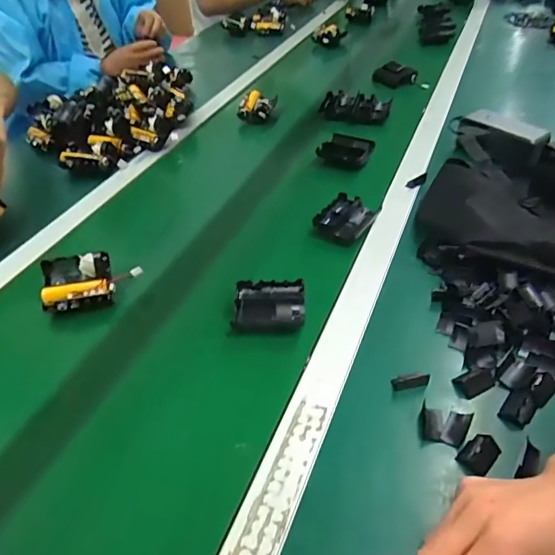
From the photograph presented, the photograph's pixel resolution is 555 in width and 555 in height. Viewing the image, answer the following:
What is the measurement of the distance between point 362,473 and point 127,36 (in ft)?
3.76

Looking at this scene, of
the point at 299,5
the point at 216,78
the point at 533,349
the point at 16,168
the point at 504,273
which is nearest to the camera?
the point at 533,349

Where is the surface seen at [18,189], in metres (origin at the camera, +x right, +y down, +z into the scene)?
(-0.493, -0.167, 0.900)

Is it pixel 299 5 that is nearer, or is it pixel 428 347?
pixel 428 347

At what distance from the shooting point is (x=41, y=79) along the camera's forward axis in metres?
1.01

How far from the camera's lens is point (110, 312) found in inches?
22.23

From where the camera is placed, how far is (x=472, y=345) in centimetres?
46.8

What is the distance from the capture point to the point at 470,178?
25.95 inches

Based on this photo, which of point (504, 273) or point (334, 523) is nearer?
point (504, 273)

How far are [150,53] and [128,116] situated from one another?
0.29 meters

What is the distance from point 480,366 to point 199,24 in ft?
5.37

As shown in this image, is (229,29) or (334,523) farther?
(229,29)

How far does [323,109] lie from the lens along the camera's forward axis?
929 mm

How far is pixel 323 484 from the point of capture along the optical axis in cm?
62.2

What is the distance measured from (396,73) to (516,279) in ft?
2.18

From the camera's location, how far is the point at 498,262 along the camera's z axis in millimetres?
538

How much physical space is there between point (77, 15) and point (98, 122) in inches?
16.09

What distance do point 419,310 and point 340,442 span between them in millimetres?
207

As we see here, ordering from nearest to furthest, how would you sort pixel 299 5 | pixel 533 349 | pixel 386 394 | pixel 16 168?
1. pixel 533 349
2. pixel 386 394
3. pixel 16 168
4. pixel 299 5

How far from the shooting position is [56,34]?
1029 millimetres

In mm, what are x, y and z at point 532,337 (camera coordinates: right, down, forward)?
(255, 60, 473)

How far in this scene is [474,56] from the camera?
3.837ft

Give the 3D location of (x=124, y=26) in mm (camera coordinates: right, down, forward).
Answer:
(-390, -639, 1205)
